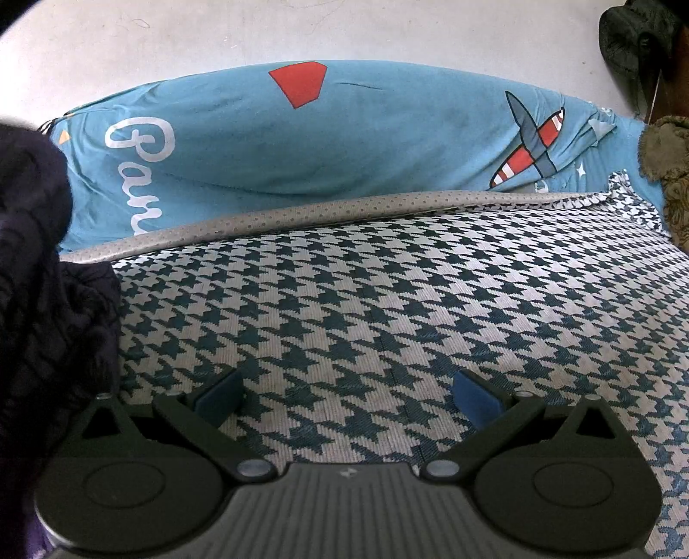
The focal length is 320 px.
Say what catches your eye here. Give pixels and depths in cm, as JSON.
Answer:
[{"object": "blue printed sheet", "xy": [345, 146], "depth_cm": 28.2}]

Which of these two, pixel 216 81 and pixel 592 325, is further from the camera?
pixel 216 81

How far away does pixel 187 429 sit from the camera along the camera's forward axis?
6.7 cm

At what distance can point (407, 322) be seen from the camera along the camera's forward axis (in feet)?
0.580

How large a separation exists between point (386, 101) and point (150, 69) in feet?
0.942

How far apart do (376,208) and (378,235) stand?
1.98 inches

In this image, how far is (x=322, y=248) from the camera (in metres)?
0.242

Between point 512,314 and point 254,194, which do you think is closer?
point 512,314

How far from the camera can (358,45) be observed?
28.7 cm

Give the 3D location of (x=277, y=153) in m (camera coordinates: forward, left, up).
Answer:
(0.269, 0.066, 0.137)

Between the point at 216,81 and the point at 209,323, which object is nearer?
the point at 209,323

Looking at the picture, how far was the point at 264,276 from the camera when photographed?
213 millimetres

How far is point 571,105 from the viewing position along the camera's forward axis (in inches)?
12.95

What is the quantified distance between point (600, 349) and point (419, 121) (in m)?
0.272

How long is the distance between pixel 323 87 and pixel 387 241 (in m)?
0.168

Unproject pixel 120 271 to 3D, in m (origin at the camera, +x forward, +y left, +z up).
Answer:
(0.224, 0.196, 0.026)

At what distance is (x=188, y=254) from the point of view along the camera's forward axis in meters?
0.241

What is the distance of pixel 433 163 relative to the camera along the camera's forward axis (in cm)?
31.0
